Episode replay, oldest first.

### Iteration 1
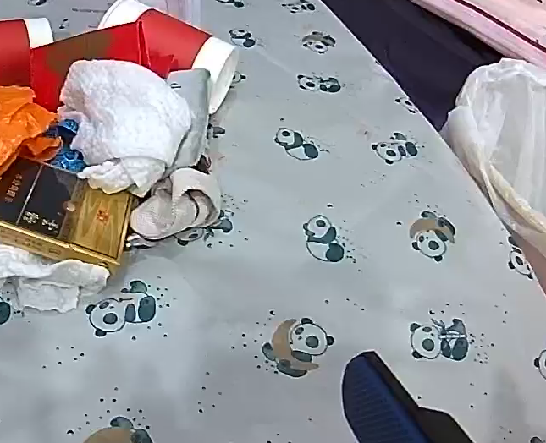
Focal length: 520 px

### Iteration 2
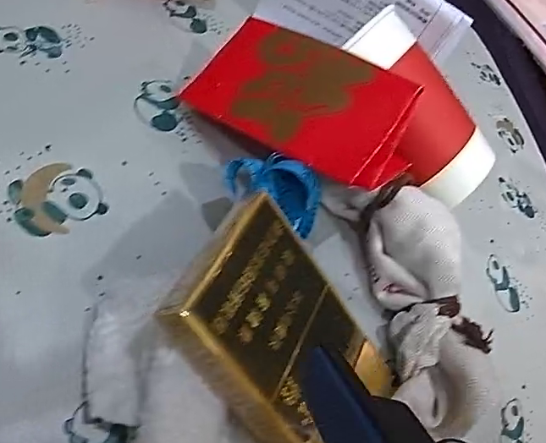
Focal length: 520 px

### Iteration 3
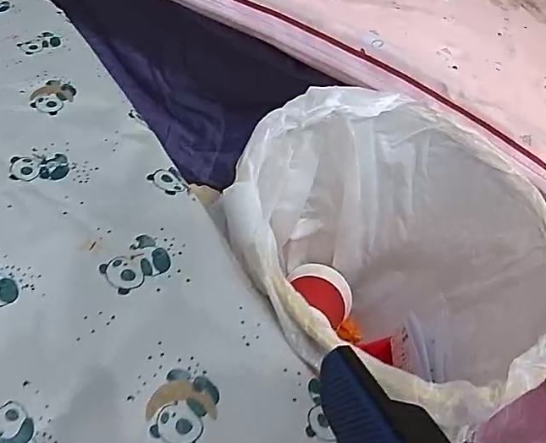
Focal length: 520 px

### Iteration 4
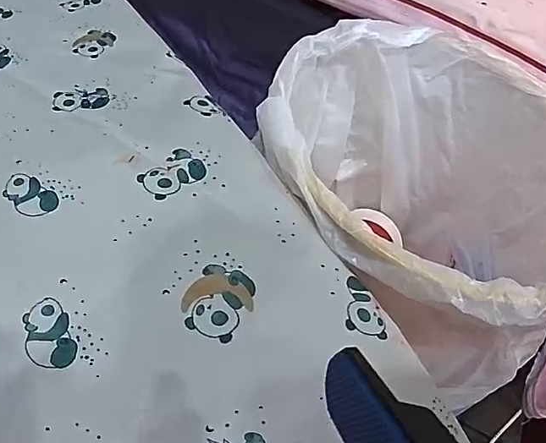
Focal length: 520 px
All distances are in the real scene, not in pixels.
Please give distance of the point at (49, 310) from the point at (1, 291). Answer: About 25 mm apart.
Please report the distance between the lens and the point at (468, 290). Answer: Depth: 221 mm.
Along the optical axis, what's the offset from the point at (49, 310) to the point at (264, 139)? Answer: Approximately 82 mm.
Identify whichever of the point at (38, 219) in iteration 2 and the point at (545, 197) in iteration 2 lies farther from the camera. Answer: I'd go with the point at (545, 197) in iteration 2.
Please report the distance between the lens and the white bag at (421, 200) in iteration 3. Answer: Depth: 442 mm.
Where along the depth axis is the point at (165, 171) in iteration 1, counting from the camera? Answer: That's 271 mm.
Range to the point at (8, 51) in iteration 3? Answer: About 344 mm from the camera.
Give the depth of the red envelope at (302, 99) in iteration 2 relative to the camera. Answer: It's about 200 mm away.
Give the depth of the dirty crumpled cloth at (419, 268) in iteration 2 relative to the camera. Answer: It's roughly 204 mm from the lens.
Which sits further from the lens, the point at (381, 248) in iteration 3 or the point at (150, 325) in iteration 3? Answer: That would be the point at (381, 248) in iteration 3.
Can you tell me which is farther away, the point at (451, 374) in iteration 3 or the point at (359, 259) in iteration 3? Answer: The point at (359, 259) in iteration 3, it's more distant.
